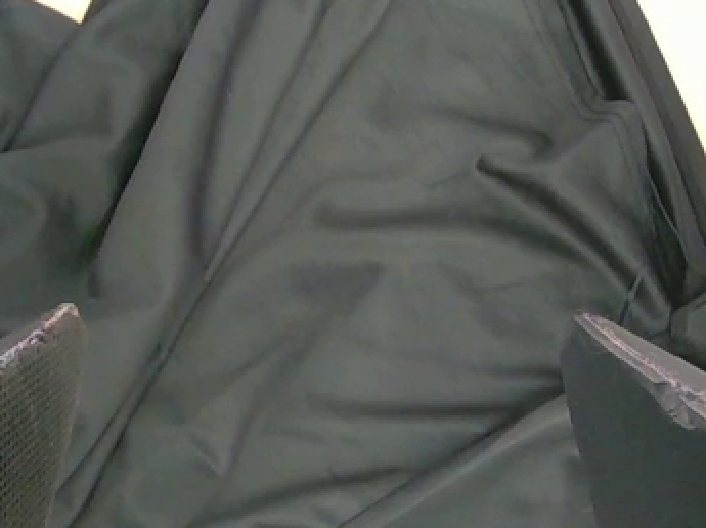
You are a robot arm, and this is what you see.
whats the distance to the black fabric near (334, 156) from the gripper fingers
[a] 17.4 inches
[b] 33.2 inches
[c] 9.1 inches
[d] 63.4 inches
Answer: c
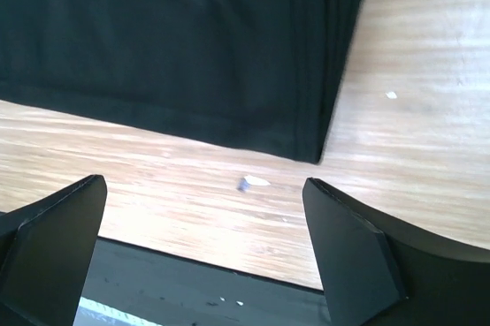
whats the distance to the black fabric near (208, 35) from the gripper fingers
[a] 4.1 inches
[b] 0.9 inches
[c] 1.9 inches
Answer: a
